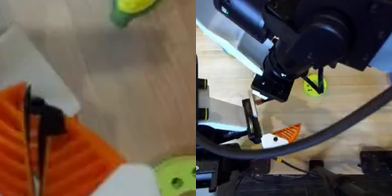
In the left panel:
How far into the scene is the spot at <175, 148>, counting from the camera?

41.1 centimeters.

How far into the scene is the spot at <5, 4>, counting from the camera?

37.2 centimeters.

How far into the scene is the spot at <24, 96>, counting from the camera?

18.3 centimeters.

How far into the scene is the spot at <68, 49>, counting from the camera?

38.5 centimeters.

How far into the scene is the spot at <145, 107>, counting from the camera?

40.2 centimeters.

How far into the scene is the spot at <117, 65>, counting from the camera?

39.3 centimeters.

